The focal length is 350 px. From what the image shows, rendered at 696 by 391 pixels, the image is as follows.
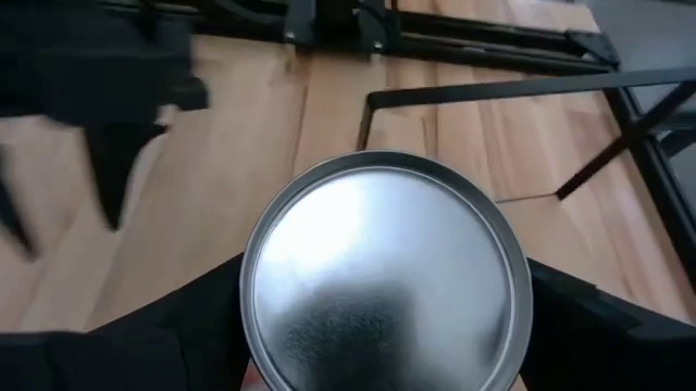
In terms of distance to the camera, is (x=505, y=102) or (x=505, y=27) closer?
(x=505, y=102)

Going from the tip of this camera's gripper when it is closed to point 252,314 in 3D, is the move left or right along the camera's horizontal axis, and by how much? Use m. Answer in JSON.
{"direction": "left", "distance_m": 0.032}

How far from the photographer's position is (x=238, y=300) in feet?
0.27

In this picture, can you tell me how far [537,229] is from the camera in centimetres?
29.8

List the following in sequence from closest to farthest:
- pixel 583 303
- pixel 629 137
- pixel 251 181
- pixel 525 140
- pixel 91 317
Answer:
pixel 583 303
pixel 629 137
pixel 91 317
pixel 251 181
pixel 525 140

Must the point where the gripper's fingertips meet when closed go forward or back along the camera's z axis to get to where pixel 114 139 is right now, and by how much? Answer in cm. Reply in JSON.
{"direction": "forward", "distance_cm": 9.2}

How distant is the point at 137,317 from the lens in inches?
2.48

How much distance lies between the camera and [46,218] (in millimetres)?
306

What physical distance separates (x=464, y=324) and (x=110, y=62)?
157 millimetres

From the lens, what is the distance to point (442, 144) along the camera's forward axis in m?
0.39

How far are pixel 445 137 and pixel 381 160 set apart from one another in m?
0.33

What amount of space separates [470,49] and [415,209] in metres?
0.46

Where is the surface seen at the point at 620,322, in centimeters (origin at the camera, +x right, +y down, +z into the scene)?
(4.7, 2.1, 6.0)

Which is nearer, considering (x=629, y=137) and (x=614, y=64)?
(x=629, y=137)

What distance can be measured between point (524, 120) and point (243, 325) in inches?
17.42

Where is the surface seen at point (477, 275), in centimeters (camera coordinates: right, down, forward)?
(3.3, 1.9, 8.8)

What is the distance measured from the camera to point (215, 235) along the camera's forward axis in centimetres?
31.4

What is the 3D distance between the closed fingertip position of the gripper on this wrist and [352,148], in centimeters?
27.9

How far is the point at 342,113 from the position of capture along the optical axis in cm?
40.4

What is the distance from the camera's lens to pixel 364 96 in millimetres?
422

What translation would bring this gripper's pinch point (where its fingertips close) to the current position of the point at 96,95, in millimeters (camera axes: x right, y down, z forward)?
(-113, -61, 34)

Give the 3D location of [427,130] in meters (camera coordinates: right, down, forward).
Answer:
(0.094, -0.077, 0.403)

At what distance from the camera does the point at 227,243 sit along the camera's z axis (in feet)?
1.02

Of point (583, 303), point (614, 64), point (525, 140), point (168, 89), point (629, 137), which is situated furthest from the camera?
point (614, 64)

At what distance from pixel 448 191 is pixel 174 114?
1.201 feet

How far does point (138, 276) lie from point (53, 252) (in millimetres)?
76
